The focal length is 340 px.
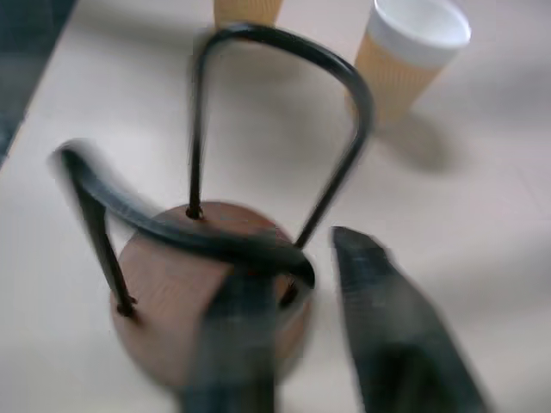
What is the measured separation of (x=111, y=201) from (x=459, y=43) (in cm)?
25.7

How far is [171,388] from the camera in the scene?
0.528 feet

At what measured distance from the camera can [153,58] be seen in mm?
289

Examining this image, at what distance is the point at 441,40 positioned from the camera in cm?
24.5

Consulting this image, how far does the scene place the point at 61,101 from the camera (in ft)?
0.82

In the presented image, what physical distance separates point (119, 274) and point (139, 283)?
0.150 ft

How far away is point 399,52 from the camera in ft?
0.76

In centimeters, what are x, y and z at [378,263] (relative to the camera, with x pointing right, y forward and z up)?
(2.4, 7.6, -1.3)

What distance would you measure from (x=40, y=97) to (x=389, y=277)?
27.9 centimetres

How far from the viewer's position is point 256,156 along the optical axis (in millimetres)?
249

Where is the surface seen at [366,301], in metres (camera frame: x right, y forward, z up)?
(0.019, 0.069, -0.019)

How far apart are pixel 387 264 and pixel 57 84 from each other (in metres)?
0.28

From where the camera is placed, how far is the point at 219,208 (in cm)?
20.7

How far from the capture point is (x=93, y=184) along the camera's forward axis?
6.8 cm

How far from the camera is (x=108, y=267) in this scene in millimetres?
125

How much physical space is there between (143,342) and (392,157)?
0.744ft

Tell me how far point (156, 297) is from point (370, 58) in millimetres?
217

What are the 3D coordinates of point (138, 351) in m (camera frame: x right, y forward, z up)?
(-0.064, 0.163, -0.070)
